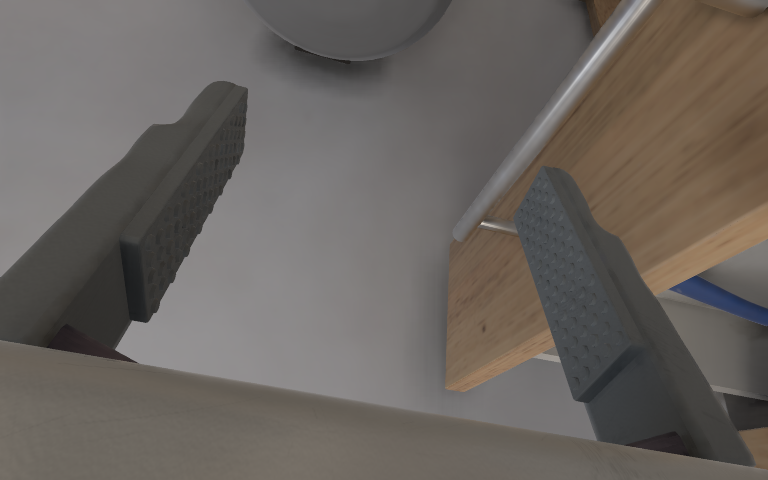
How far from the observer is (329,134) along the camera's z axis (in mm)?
520

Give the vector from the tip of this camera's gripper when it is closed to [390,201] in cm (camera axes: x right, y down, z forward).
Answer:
(0.4, -1.5, 35.1)

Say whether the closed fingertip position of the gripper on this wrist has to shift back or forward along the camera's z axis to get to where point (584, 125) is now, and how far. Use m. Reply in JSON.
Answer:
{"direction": "forward", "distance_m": 0.108}

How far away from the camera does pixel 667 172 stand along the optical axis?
0.600 ft

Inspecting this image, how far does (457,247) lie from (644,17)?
0.28m

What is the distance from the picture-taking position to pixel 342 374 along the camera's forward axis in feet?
1.28

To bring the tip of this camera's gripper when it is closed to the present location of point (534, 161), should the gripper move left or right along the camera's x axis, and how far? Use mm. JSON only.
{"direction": "right", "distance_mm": 99}

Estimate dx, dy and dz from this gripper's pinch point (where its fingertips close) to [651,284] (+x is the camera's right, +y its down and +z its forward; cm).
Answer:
(11.0, 4.6, 4.6)

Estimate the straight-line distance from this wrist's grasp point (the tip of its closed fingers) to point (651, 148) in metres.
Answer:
0.12

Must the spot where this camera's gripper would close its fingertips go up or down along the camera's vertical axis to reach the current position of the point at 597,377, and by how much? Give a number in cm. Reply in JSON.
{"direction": "down", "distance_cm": 5.6}

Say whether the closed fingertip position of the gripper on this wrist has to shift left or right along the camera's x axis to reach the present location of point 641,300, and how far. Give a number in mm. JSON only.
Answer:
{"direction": "right", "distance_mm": 53}

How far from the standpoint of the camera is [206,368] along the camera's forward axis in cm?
36.8

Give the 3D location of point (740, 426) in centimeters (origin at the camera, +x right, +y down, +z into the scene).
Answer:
(32.6, 17.0, 41.2)

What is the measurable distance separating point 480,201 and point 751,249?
0.799 ft

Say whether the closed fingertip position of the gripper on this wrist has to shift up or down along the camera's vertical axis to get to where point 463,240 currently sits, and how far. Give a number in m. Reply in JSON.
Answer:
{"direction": "down", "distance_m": 0.027}

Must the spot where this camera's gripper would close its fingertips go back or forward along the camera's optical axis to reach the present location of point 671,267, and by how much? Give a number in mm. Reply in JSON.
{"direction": "forward", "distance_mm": 33}

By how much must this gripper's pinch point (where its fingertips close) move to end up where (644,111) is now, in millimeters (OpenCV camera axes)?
(115, -31, 61)

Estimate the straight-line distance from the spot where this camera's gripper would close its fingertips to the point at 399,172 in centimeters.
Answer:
37.8

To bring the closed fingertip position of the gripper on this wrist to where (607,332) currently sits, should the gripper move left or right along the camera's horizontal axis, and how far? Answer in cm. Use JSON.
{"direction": "right", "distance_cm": 4.4}

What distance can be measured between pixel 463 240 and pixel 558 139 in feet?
0.28
